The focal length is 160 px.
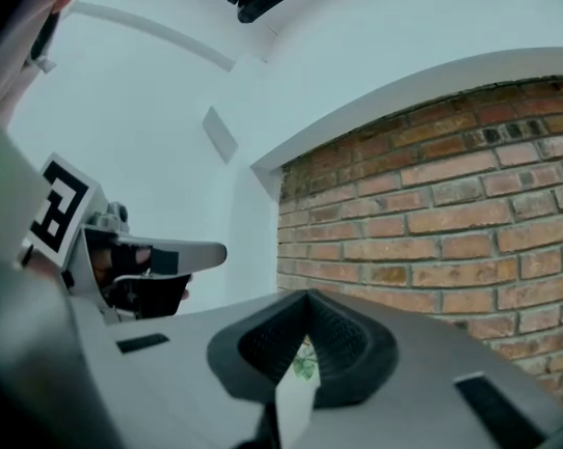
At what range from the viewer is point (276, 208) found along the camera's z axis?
0.668 m

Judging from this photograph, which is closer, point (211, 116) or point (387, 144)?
point (387, 144)

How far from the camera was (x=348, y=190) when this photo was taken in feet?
1.374

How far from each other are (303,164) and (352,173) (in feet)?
0.748

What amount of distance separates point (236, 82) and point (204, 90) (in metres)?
0.192

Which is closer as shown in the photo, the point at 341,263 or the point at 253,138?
the point at 341,263

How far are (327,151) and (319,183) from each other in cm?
11.8

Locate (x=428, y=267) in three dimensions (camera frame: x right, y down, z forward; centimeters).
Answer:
(30.0, 9.7, 23.9)

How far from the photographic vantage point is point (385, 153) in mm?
336

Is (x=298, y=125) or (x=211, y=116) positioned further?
(x=211, y=116)

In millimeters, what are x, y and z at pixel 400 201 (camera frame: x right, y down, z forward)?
(278, -50, 302)

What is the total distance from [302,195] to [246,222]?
232mm

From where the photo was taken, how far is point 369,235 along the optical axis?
356 millimetres

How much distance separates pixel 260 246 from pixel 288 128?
43.0 centimetres

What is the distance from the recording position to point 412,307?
24.9 centimetres

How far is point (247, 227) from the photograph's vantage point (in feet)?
1.925

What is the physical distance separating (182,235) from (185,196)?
15.5cm

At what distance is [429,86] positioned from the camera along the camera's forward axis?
0.168 metres

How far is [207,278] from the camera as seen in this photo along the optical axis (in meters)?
0.550

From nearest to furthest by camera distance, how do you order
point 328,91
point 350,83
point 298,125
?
1. point 350,83
2. point 328,91
3. point 298,125

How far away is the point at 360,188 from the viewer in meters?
0.389

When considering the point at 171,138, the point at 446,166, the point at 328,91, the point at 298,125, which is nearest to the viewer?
the point at 446,166

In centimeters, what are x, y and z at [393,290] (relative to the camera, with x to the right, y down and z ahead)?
(24.7, 15.8, 29.1)
